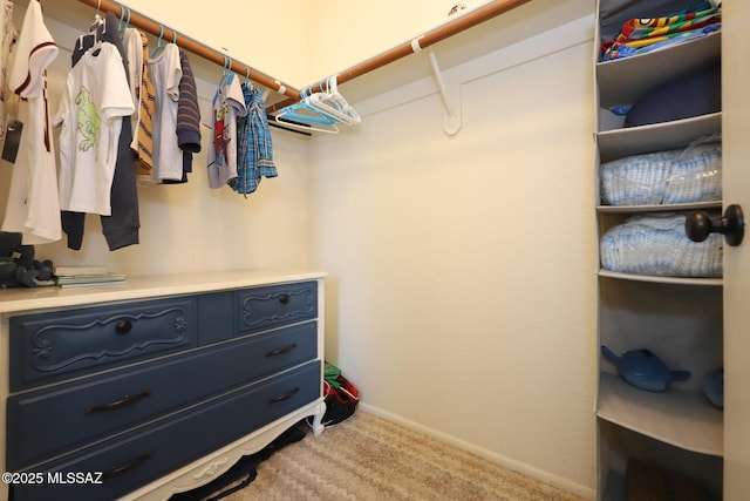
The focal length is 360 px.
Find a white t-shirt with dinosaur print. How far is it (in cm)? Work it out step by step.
Position in the image: (91, 129)
Edge pixels: (81, 211), (103, 42)
Apparent size = √((103 - 81)² + (211 - 42)²) = 170 px
Physical size ≈ 41.8 cm
Depth = focal length × physical size / apparent size = 360 × 41.8 / 170 = 88.5 cm
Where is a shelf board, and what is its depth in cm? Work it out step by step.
Position in the image: (662, 414)
Edge pixels: (599, 393), (723, 435)
Apparent size = √((723 - 599)² + (435 - 393)²) = 131 px
Physical size ≈ 29.3 cm
Depth = focal length × physical size / apparent size = 360 × 29.3 / 131 = 80.5 cm
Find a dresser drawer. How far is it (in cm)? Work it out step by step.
Position in the image: (144, 392)
Edge pixels: (8, 437), (315, 336)
Apparent size = √((315 - 8)² + (437 - 336)²) = 323 px
Physical size ≈ 79.1 cm
Depth = focal length × physical size / apparent size = 360 × 79.1 / 323 = 88.2 cm
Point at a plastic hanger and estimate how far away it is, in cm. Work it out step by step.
Position in the image: (306, 116)
Edge pixels: (281, 109), (338, 128)
Apparent size = √((338 - 281)² + (128 - 109)²) = 60 px
Physical size ≈ 22.4 cm
Depth = focal length × physical size / apparent size = 360 × 22.4 / 60 = 134.4 cm
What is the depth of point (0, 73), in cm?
79.2
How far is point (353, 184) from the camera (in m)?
1.56
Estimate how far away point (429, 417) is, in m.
1.33
